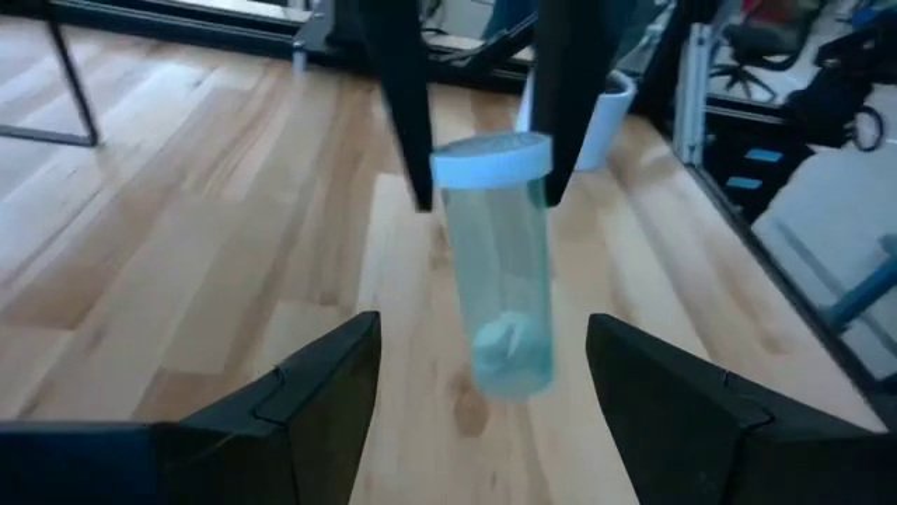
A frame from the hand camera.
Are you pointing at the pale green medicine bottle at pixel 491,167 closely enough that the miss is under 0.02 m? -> Nope.
